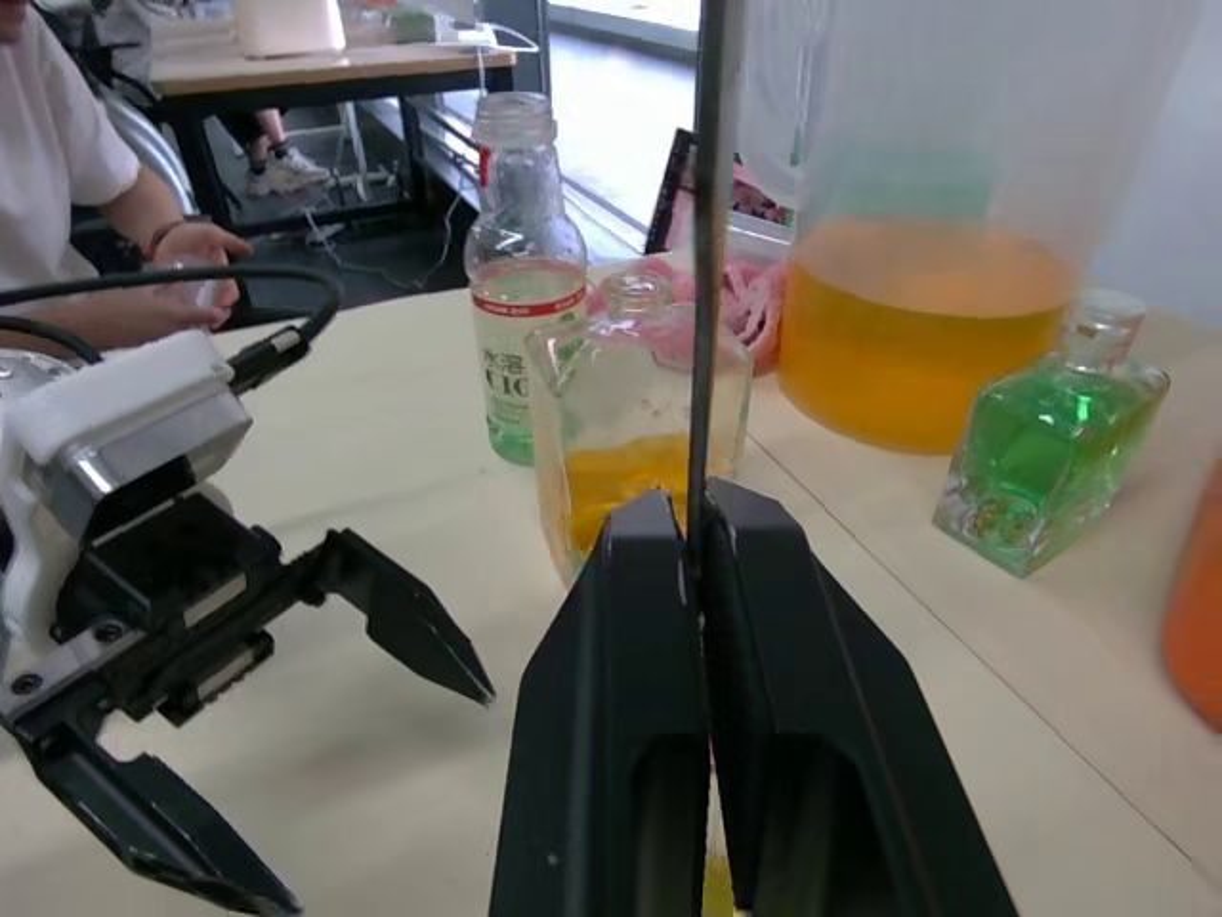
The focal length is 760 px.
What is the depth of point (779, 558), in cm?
7.3
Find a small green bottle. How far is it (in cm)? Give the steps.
Position in the image: (1058, 428)
Edge pixels: (988, 559), (1122, 295)
Apparent size = sqrt((1122 - 988)^2 + (559 - 295)^2) = 296 px
Real size: about 14.0 cm
Depth = focal length * real size / apparent size = 760 * 14.0 / 296 = 35.9 cm
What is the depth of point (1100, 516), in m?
0.414
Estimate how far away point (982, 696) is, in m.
0.318
